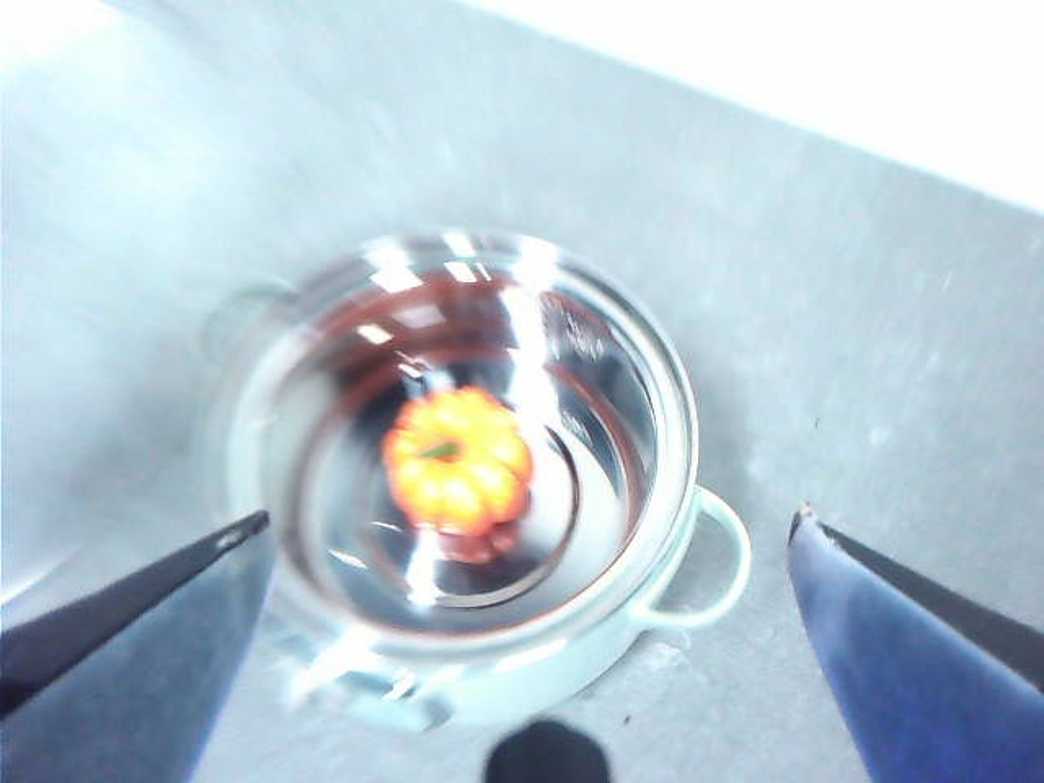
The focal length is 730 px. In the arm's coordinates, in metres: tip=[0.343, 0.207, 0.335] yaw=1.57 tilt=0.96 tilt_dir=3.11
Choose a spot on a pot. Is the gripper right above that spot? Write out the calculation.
Pot: at (429, 637)
Where the gripper would land: (504, 763)
Offset right in the image ≈ -0.034 m
Offset up in the image ≈ 0.030 m
Image right, in the arm's axes = (cos(yaw), sin(yaw)) = (cos(1.57), sin(1.57)) = (0.001, 1.000)
Image up, in the arm's axes = (-sin(yaw), cos(yaw)) = (-1.000, 0.001)
Move = offset right * image right + offset up * image up = -0.034 * (0.001, 1.000) + 0.030 * (-1.000, 0.001) = (-0.030, -0.034) m
New position = tip + move = (0.343, 0.207) + (-0.030, -0.034) = (0.313, 0.173) m
Length of the move = sqrt((-0.030)^2 + (-0.034)^2) = 0.045 m
Lined up (within 0.02 m)? 0.045 >= 0.02, so no
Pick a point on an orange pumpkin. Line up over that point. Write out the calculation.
Orange pumpkin: at (459, 460)
Where the gripper would land: (504, 763)
Offset right in the image ≈ -0.028 m
Offset up in the image ≈ 0.124 m
Image right, in the arm's axes = (cos(yaw), sin(yaw)) = (cos(1.57), sin(1.57)) = (0.001, 1.000)
Image up, in the arm's axes = (-sin(yaw), cos(yaw)) = (-1.000, 0.001)
Move = offset right * image right + offset up * image up = -0.028 * (0.001, 1.000) + 0.124 * (-1.000, 0.001) = (-0.124, -0.028) m
New position = tip + move = (0.343, 0.207) + (-0.124, -0.028) = (0.219, 0.179) m
Length of the move = sqrt((-0.124)^2 + (-0.028)^2) = 0.127 m
Already lined up (within 0.02 m)? 0.127 >= 0.02, so no
